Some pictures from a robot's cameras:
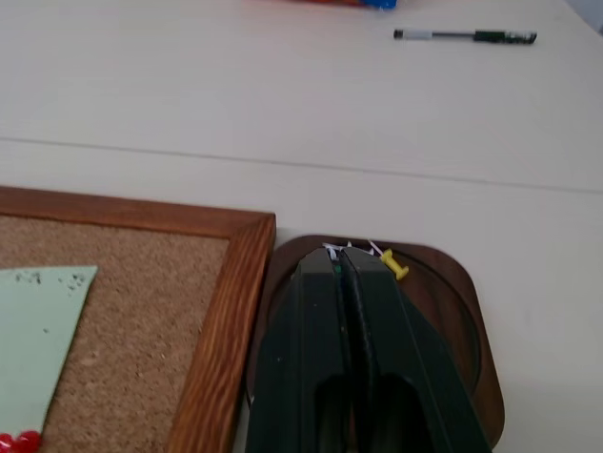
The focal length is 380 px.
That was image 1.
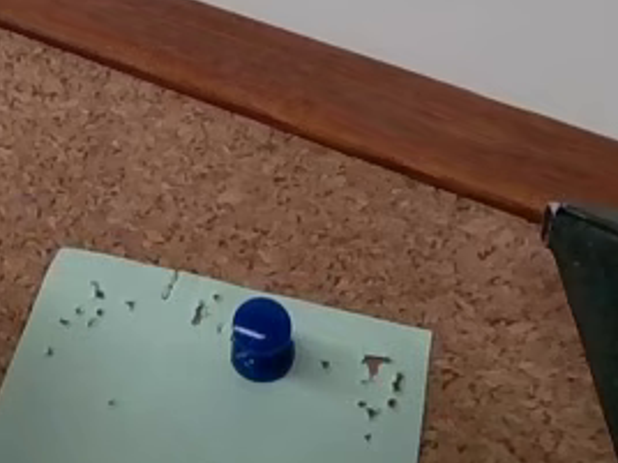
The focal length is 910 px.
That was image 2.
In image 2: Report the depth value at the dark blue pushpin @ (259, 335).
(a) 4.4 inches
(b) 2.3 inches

(a) 4.4 inches

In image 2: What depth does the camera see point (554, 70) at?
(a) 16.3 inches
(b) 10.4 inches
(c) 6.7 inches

(c) 6.7 inches

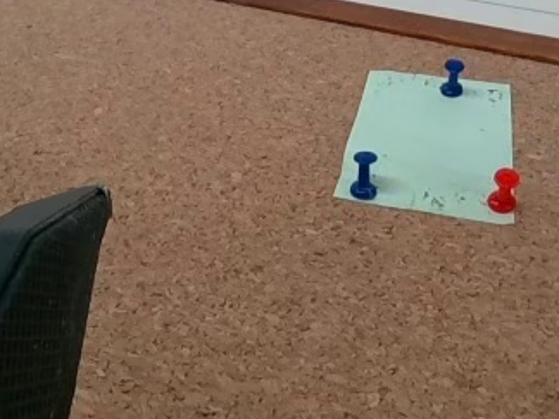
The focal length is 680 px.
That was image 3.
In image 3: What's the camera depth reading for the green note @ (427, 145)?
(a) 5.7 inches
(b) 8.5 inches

(b) 8.5 inches

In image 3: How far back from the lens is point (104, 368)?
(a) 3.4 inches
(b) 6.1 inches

(b) 6.1 inches

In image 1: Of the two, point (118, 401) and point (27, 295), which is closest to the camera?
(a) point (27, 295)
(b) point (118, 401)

(b) point (118, 401)

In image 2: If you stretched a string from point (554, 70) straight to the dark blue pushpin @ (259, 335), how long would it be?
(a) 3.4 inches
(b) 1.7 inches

(a) 3.4 inches

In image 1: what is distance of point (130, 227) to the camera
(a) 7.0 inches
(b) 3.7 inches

(a) 7.0 inches

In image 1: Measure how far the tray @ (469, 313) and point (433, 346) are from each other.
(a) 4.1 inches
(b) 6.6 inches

(a) 4.1 inches

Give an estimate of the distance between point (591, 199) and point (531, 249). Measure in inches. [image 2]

0.5 inches

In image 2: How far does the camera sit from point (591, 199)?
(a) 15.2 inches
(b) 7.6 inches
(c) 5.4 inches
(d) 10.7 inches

(c) 5.4 inches

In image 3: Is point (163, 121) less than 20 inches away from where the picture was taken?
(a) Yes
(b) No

(a) Yes

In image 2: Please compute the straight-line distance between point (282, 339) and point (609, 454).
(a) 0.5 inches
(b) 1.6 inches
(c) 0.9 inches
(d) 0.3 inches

(b) 1.6 inches

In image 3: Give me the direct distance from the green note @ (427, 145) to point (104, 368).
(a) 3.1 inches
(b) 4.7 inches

(b) 4.7 inches

